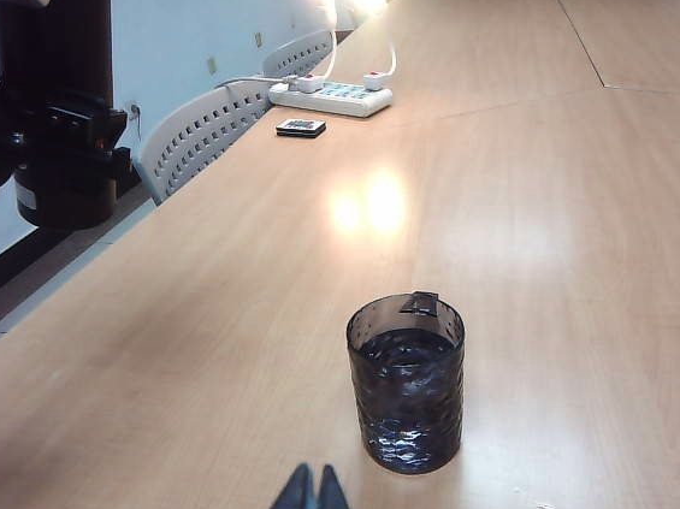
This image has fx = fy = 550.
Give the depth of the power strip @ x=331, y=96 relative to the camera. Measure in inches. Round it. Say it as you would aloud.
Forty-five inches
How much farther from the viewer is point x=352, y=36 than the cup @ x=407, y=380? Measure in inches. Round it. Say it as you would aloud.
Sixty-two inches
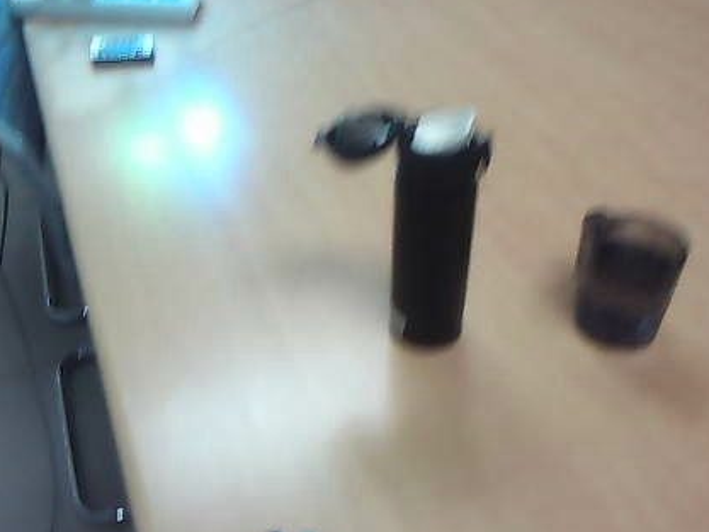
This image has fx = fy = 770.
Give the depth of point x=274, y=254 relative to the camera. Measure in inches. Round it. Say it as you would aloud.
Thirty inches
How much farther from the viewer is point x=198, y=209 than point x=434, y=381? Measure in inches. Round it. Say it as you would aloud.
Seven inches
